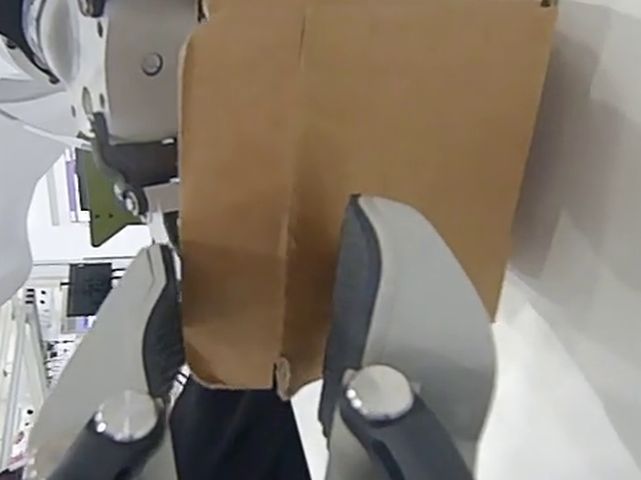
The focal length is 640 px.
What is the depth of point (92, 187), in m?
1.100
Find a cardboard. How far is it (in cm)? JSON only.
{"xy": [358, 138], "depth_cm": 13.4}
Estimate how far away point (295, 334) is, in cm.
14.5
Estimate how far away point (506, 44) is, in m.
0.133
